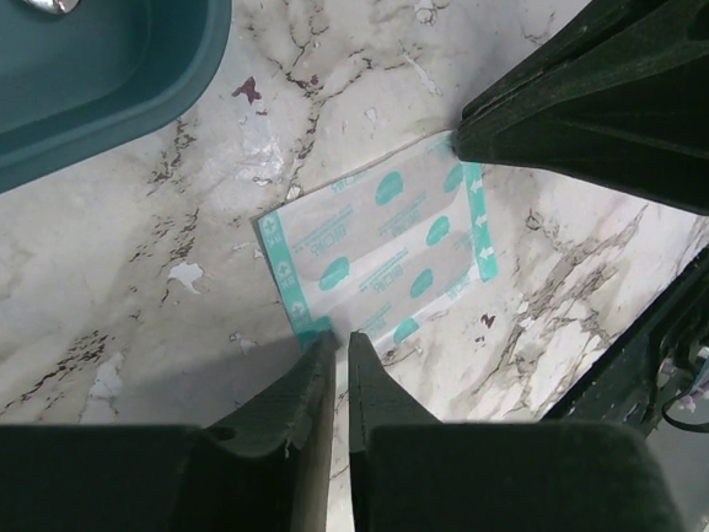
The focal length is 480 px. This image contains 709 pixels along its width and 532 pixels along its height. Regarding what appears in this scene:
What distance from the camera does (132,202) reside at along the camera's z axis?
10.8 centimetres

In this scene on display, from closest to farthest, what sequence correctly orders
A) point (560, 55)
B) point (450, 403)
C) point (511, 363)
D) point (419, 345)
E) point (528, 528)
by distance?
point (528, 528) → point (560, 55) → point (419, 345) → point (450, 403) → point (511, 363)

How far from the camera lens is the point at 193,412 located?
0.131m

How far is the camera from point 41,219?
98 mm

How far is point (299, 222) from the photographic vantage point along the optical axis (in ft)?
0.443

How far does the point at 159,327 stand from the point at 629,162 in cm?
13.7

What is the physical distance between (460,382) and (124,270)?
0.478 feet

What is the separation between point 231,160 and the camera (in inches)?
4.70

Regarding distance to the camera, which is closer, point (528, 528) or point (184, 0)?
point (528, 528)

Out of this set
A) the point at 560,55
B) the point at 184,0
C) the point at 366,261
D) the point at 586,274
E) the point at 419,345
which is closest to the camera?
the point at 184,0

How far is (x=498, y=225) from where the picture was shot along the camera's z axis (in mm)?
192

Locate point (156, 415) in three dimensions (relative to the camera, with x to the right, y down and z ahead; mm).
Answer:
(-51, 39, 124)

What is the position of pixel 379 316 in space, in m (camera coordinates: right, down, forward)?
(0.008, 0.017, 0.165)

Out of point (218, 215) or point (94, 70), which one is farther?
point (218, 215)

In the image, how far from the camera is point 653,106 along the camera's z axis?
0.120 metres

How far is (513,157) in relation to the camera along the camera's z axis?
0.498 feet

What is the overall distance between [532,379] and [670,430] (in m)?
0.293

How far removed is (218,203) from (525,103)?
0.281 feet

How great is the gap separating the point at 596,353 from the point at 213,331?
247mm

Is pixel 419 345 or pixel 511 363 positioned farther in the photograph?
pixel 511 363

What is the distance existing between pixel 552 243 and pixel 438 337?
3.08 inches

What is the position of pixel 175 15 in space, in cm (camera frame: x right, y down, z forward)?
(-3.2, -4.5, 8.9)

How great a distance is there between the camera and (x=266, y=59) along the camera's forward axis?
0.387ft
